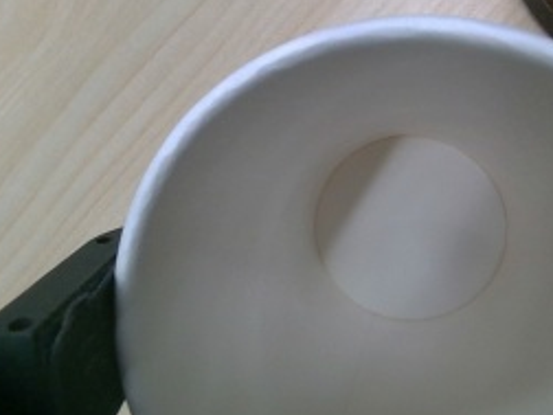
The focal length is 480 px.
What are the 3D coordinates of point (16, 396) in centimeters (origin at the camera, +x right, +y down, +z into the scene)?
(-3.2, 2.3, 6.1)

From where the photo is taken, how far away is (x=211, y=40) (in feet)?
0.580

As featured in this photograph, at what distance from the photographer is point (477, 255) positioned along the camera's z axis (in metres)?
0.114

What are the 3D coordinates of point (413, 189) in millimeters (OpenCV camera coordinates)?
(36, -5, 123)

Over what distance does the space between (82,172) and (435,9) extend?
0.141 m

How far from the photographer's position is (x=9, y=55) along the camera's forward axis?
19.3cm

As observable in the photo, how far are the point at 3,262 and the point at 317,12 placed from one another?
5.86 inches

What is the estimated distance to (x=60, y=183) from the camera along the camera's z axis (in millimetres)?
186

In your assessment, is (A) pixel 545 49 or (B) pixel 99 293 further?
(B) pixel 99 293

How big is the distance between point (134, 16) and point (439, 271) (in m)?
0.144

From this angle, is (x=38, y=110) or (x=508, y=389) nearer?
(x=508, y=389)

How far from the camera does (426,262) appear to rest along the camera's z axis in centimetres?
12.2

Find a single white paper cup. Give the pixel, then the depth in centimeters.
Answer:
(431, 266), 12.1 centimeters

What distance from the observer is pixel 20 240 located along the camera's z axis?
188mm

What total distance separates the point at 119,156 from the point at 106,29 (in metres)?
0.049

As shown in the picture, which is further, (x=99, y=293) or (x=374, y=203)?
(x=374, y=203)

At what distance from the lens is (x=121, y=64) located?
184 millimetres

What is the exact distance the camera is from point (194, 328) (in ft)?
0.277
